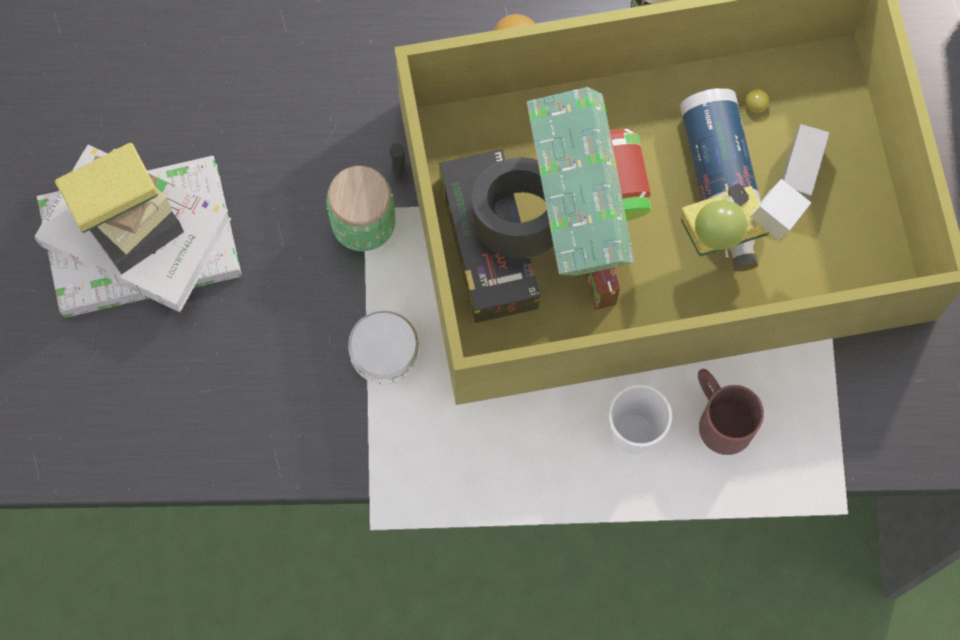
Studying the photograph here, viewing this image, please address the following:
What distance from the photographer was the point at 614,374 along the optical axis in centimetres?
232.8

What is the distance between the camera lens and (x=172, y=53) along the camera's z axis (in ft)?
8.06

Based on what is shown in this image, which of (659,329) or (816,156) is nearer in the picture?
(659,329)

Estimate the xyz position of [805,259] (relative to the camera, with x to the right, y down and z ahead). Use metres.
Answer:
(0.402, -0.075, 2.381)

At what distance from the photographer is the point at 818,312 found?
2.22m

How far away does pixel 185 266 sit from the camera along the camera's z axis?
231.3 centimetres

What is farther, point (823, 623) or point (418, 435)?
point (823, 623)

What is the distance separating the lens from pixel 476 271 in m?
2.32

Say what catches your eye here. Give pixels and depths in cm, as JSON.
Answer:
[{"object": "block", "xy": [780, 209], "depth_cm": 224.3}, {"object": "sponge", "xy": [106, 188], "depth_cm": 219.0}]

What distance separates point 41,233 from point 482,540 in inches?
44.09

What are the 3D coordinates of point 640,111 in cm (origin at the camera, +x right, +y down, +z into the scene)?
(20.3, -26.3, 243.4)

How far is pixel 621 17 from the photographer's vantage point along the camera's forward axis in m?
2.29

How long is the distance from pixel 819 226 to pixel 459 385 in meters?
0.51

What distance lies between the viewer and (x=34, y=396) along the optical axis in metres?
2.33

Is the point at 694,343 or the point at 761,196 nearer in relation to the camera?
the point at 694,343

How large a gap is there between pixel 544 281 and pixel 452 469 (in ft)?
0.85

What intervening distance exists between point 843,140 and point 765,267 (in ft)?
0.65

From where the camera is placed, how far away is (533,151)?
95.22 inches
